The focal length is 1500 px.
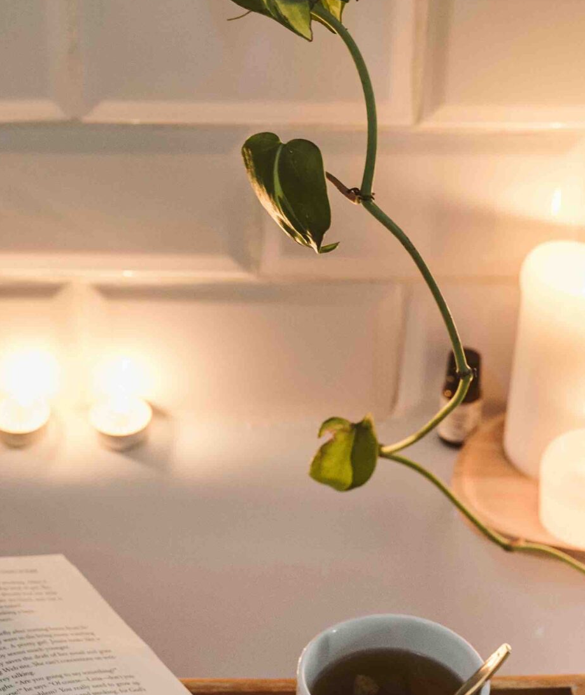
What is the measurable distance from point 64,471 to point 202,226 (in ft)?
0.69

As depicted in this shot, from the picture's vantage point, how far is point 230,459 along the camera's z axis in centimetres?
114

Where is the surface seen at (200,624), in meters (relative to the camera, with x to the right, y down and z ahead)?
(-0.06, 0.19, 1.05)

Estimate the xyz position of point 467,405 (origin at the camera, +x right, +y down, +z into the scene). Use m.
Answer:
(0.13, 0.04, 1.16)

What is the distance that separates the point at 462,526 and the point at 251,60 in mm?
362

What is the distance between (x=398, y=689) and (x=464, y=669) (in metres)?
0.04

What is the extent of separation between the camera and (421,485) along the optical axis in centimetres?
112

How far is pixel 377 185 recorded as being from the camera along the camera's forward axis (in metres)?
1.10

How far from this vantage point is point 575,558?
1.03 metres

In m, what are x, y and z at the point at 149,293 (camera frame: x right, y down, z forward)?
(-0.11, -0.04, 1.14)

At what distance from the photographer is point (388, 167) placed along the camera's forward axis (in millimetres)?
1088

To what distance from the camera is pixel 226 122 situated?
107 cm

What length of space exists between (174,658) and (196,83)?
399 millimetres

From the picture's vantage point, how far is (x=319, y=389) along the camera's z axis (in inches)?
46.3

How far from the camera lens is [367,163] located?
608mm

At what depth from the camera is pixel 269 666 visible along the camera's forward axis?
39.7 inches

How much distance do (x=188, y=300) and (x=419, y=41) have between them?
0.85 ft

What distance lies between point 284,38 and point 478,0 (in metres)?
0.13
